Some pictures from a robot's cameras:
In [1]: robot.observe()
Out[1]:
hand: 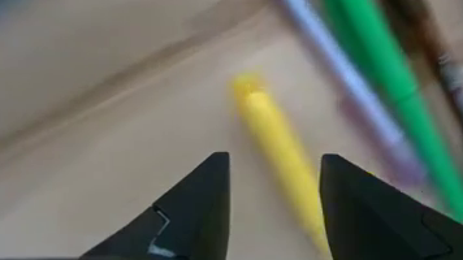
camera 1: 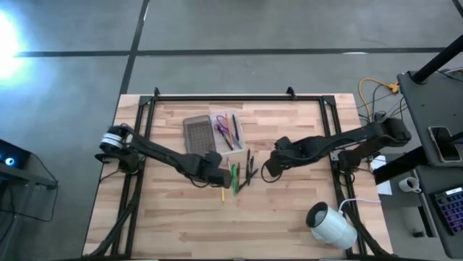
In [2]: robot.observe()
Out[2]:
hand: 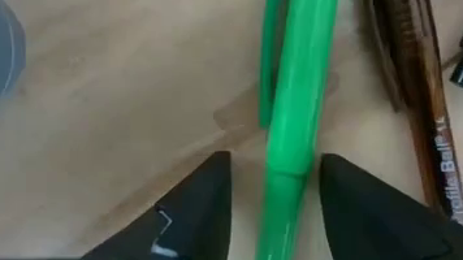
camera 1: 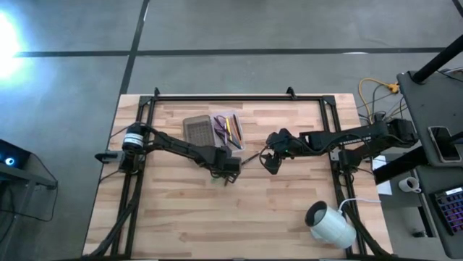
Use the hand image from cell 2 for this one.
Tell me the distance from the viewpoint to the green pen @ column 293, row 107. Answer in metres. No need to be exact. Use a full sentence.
The estimated depth of the green pen @ column 293, row 107 from the camera is 0.10 meters.
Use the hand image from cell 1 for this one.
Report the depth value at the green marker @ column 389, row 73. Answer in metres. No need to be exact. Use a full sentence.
In camera coordinates, the green marker @ column 389, row 73 has a depth of 0.16 meters.
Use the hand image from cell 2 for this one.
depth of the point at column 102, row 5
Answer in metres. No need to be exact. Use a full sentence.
The camera is separated from the point at column 102, row 5 by 0.10 meters.
